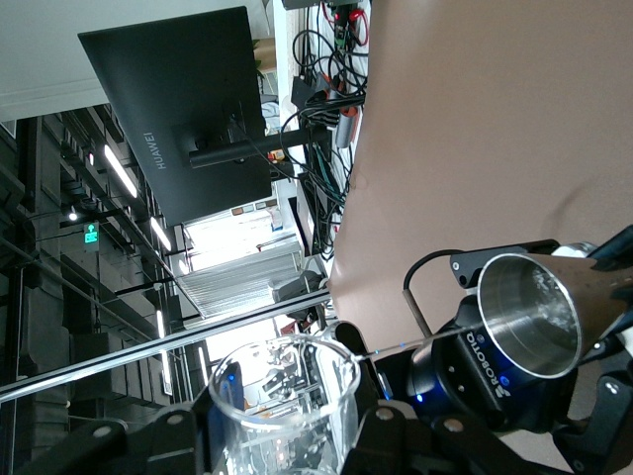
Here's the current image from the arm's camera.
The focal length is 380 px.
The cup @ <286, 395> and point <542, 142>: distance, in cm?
The distance is about 28.0 cm.

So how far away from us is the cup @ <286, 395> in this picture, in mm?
It's 151 mm away.

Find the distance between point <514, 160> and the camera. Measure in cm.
Roughly 33.6 cm from the viewpoint.

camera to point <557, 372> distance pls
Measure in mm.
Looks like 174 mm.

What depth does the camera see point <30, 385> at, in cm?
127.9 cm from the camera.

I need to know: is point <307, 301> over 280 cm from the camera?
no

